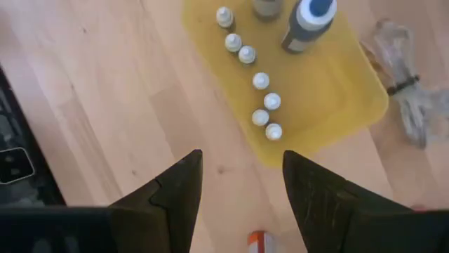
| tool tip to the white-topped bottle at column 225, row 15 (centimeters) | 18 |
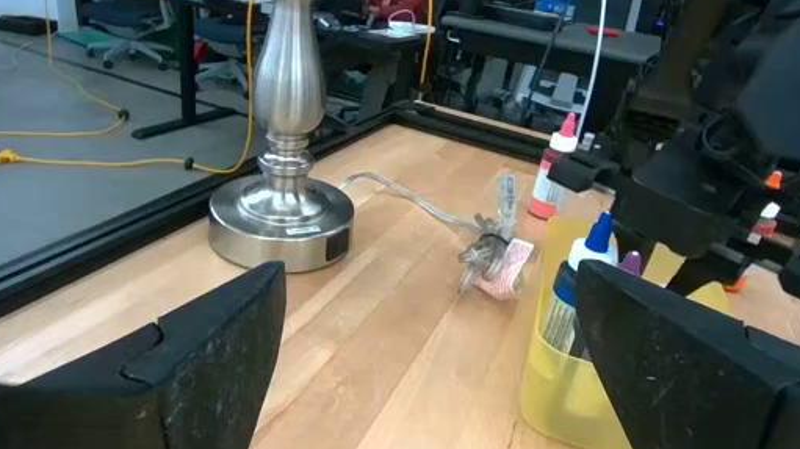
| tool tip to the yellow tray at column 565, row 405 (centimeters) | 21 |
